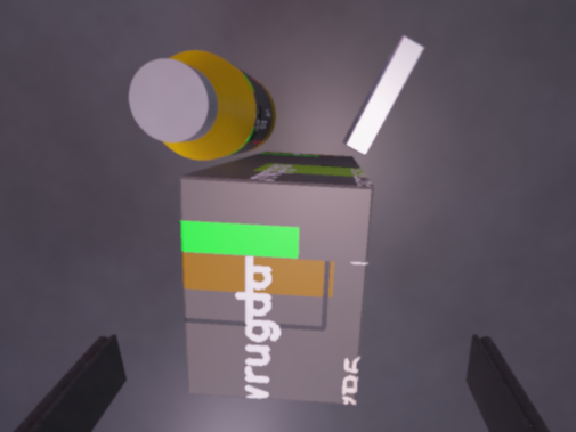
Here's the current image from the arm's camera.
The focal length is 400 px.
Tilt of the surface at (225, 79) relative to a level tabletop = 64 degrees
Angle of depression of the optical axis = 76 degrees
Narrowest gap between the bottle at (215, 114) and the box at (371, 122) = 4.6 centimeters
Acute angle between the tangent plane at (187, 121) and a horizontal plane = 0 degrees
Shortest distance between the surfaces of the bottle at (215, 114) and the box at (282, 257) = 0.5 centimeters
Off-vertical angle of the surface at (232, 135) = 26 degrees
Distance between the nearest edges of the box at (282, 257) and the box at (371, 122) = 0.5 centimeters
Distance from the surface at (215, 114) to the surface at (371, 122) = 7.3 centimeters
